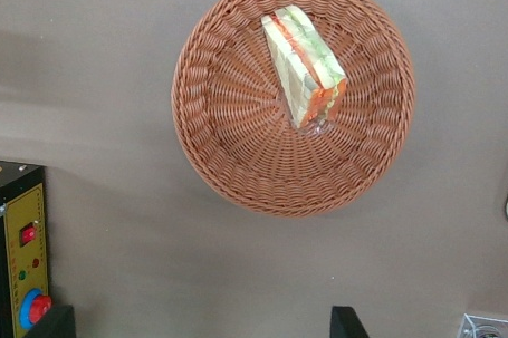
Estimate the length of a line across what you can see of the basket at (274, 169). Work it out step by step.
Physical size ~ 29.3 cm
Opposite edges: (172, 94), (413, 94)
Size in the image = 413 - 172 = 241 px
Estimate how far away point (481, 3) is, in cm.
52.6
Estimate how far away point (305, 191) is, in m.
0.574
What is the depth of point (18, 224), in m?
0.575
